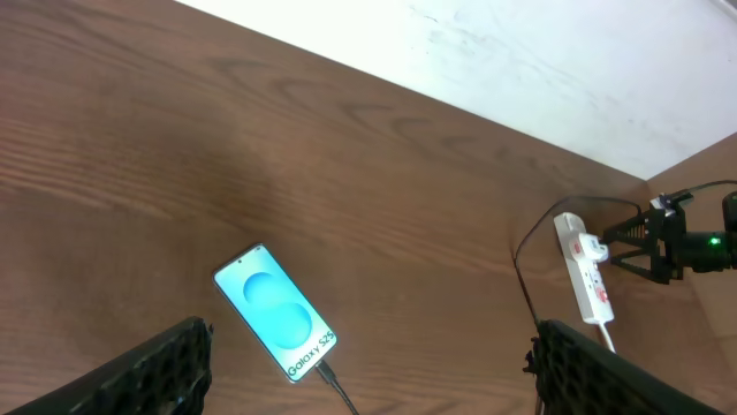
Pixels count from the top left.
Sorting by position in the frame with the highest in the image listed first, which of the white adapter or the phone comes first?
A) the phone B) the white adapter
B
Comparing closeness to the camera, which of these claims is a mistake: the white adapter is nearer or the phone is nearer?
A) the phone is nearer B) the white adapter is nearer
B
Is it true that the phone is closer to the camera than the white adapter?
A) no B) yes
B
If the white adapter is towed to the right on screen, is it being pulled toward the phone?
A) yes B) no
B
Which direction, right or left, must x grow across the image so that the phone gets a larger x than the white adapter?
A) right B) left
B
